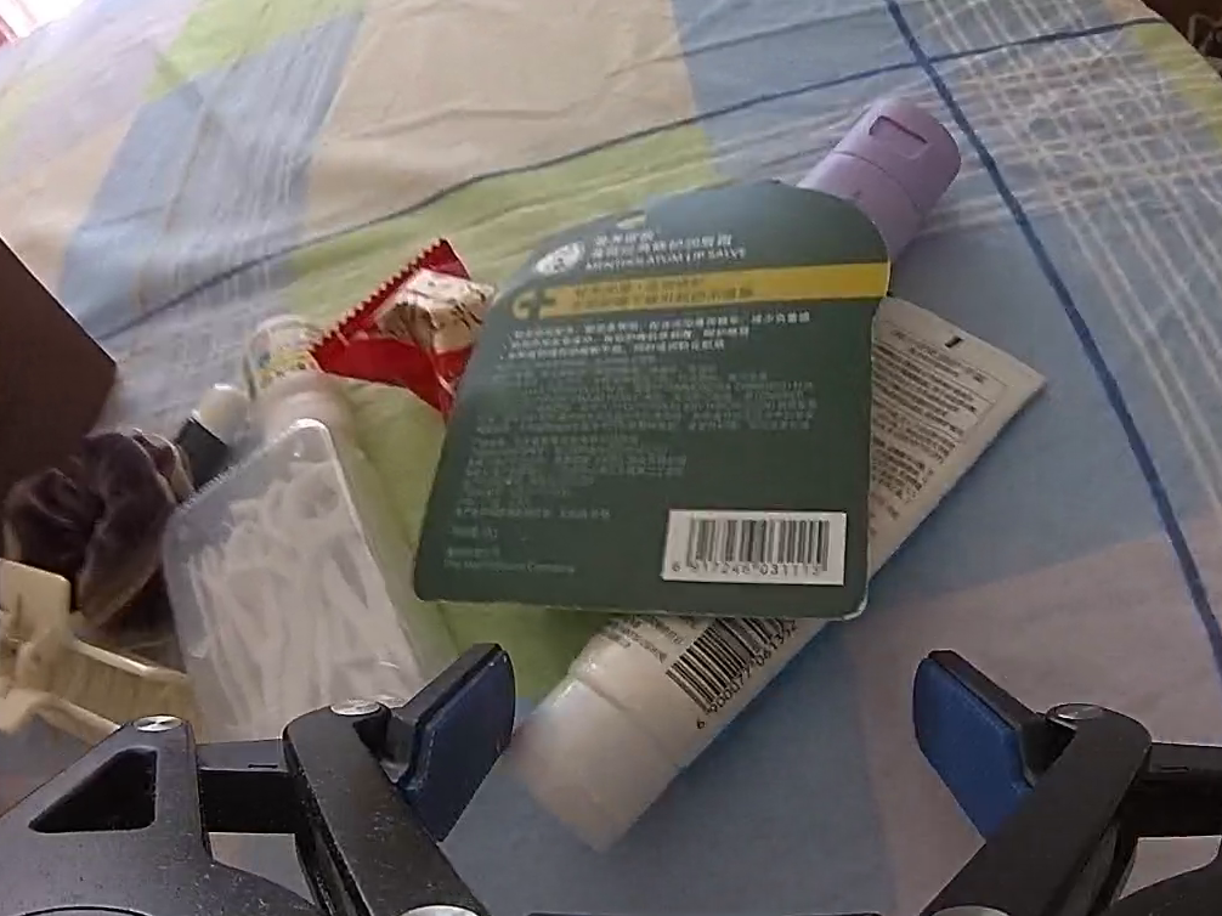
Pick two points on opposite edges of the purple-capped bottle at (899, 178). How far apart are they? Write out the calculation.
Real size ≈ 2.7 cm
Edge pixels: (847, 135), (932, 205)
Size in pixels = √((932 − 847)² + (205 − 135)²) = 110 px
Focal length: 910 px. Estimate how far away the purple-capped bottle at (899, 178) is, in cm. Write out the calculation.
Depth = focal length × real size / size in pixels = 910 × 2.7 / 110 = 22.3 cm
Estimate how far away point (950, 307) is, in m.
0.221
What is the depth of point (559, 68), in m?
0.313
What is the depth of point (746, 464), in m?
0.173
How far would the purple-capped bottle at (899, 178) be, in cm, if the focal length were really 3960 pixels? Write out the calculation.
Depth = focal length × real size / size in pixels = 3960 × 2.7 / 110 = 97.2 cm
